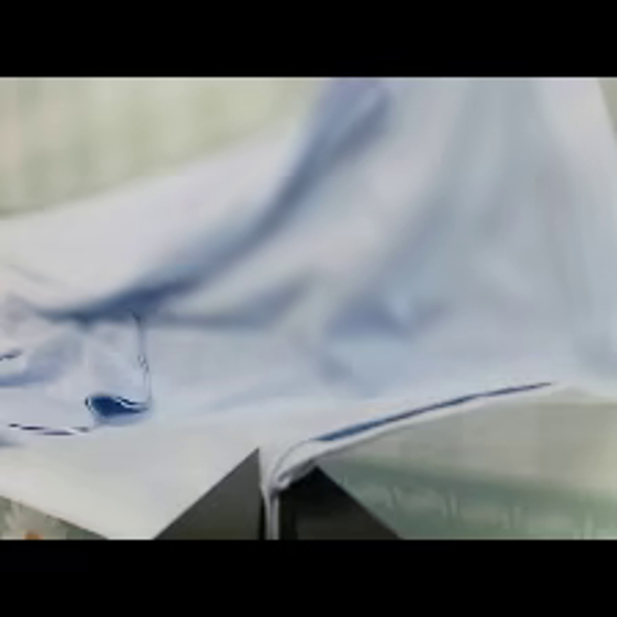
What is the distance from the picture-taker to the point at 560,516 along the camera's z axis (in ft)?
1.076

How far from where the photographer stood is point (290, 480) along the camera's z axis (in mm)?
168

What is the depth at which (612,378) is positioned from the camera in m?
0.314

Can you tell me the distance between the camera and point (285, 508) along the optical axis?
0.170 meters

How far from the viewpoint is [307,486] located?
0.525 feet

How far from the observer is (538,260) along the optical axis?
32.9 cm

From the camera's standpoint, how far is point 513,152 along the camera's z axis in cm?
32.4

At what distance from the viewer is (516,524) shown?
342mm

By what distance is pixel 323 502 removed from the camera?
14.9cm
